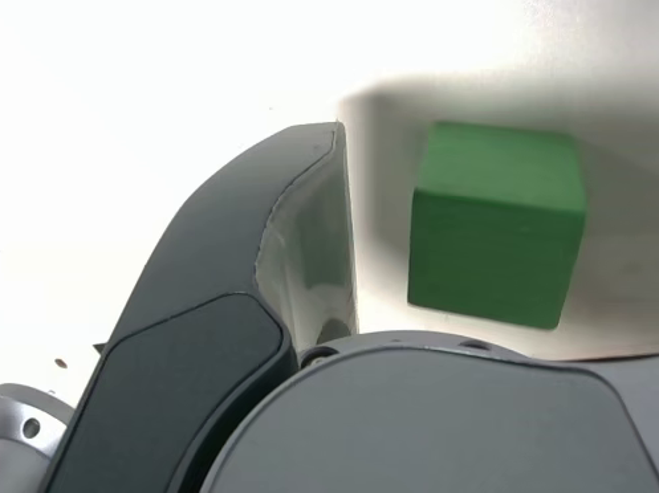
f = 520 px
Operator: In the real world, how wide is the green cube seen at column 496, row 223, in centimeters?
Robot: 3.9 cm.
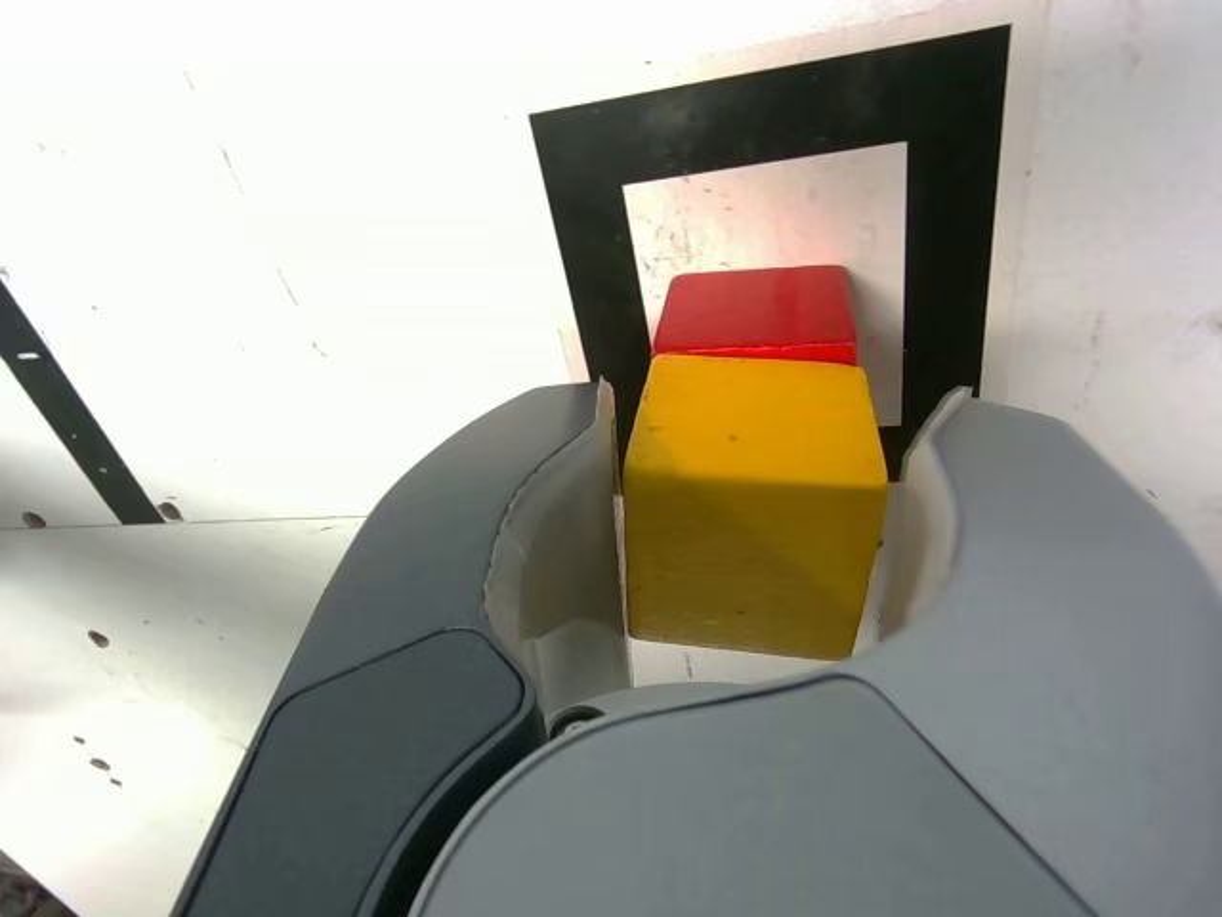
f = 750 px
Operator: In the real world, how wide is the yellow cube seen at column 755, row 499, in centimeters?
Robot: 3.9 cm.
